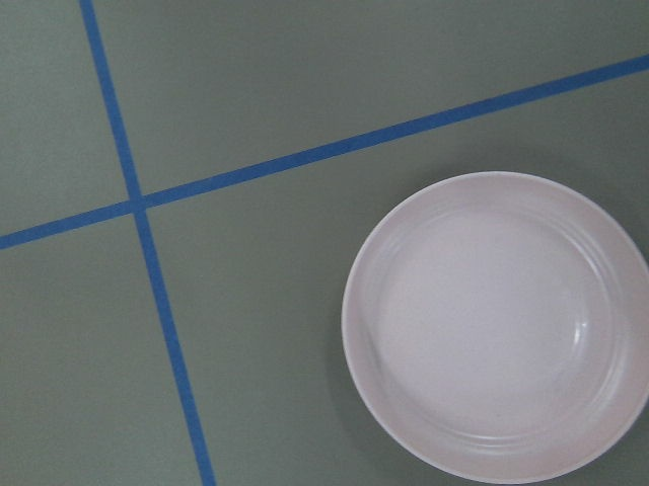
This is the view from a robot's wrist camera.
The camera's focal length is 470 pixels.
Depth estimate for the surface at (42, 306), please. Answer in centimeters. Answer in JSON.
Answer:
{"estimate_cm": 35.8}
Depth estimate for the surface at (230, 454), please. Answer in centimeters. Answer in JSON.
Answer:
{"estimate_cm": 34.2}
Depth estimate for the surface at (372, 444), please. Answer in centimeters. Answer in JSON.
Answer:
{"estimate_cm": 33.2}
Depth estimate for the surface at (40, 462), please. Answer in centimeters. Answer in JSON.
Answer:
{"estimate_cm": 35.5}
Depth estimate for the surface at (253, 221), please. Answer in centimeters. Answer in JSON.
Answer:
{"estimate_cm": 34.5}
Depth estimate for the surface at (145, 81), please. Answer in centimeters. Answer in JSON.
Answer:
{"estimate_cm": 35.5}
